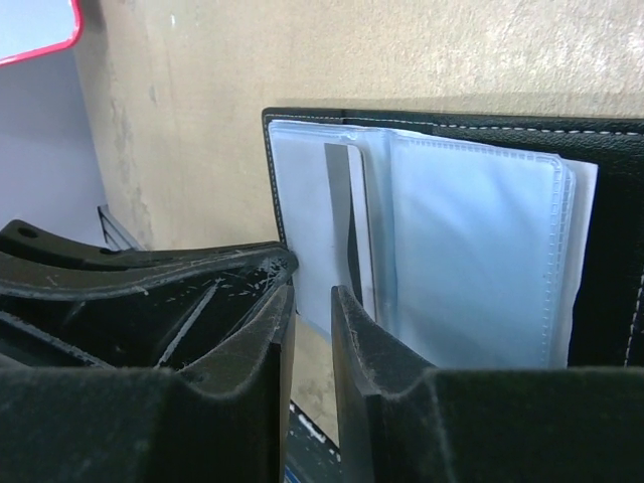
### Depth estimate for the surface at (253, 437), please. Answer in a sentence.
The depth is 63 mm.

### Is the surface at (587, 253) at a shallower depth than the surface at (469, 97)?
yes

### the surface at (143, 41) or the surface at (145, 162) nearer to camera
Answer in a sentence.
Pretty sure it's the surface at (143, 41).

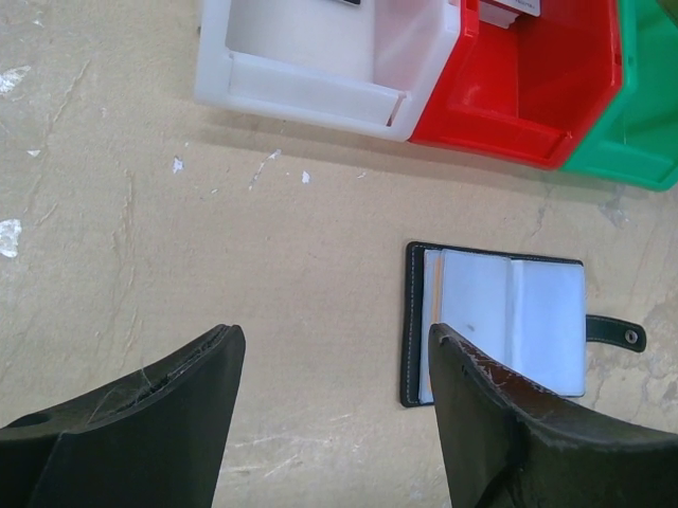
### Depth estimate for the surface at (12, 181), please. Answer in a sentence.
The depth is 216 mm.

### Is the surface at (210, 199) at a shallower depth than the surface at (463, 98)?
yes

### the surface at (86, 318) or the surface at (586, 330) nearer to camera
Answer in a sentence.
Pretty sure it's the surface at (86, 318).

